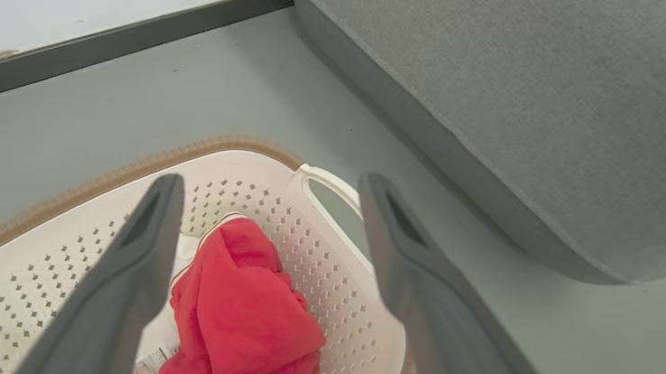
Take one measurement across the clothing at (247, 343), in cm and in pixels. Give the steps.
Real size ≈ 11.0 cm
Edges: (179, 335), (320, 352)
Size in the image = √((320 - 179)² + (352 - 335)²) = 142 px
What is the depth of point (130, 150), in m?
0.481
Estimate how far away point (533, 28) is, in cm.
38.3
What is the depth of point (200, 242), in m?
0.350
